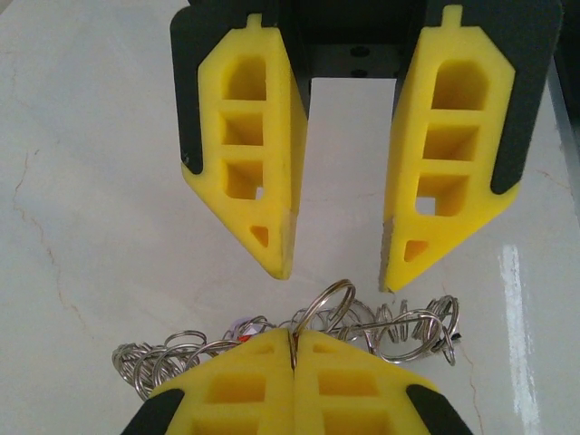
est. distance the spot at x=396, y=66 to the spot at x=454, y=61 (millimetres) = 52
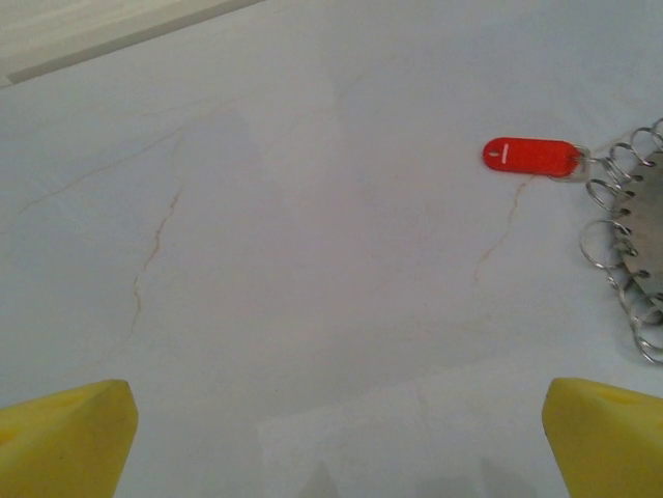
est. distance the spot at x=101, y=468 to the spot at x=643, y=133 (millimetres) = 277
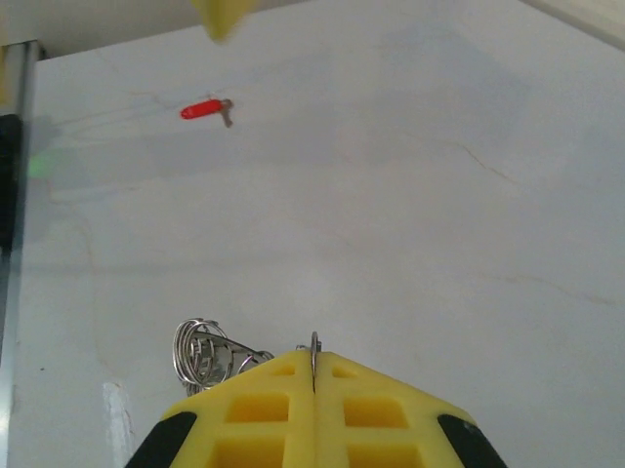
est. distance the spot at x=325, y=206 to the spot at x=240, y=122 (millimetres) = 157
